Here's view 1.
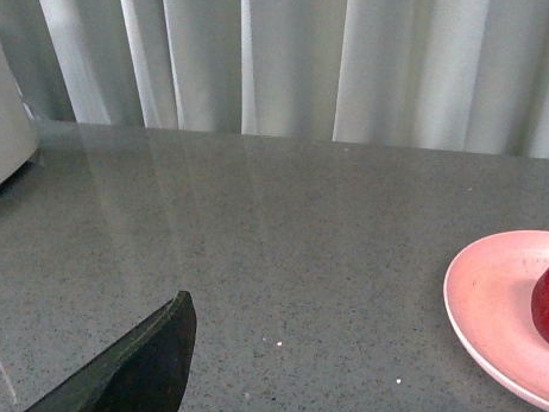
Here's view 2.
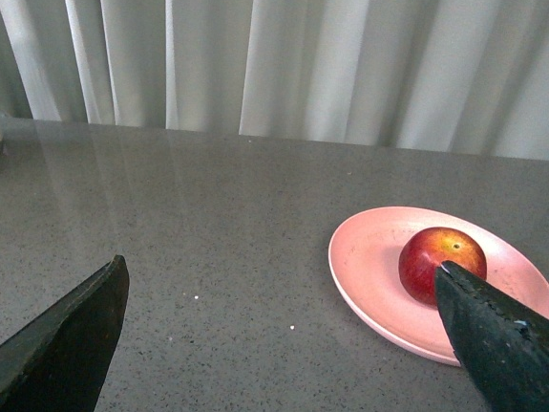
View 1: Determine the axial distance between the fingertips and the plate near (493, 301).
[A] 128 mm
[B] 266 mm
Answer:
B
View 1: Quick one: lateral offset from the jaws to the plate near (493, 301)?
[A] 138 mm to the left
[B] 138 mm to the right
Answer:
B
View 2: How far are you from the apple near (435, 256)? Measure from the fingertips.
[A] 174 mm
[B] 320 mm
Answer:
B
